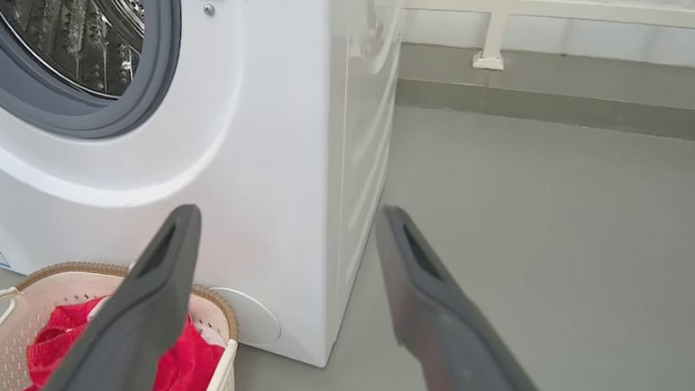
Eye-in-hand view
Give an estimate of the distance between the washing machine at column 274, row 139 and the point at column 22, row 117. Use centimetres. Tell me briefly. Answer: It's about 32.1 cm.
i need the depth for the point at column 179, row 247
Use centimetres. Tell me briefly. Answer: Close to 8.1 cm.
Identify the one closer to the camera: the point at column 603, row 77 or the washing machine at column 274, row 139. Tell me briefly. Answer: the washing machine at column 274, row 139
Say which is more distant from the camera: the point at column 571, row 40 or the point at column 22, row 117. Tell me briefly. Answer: Farther: the point at column 571, row 40
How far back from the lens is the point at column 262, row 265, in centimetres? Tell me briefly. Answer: Estimated at 46.2 cm.
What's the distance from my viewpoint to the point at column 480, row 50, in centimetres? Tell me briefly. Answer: 117.9 cm or so.
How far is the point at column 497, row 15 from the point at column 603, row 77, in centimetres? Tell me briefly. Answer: Around 29.0 cm, point to point.
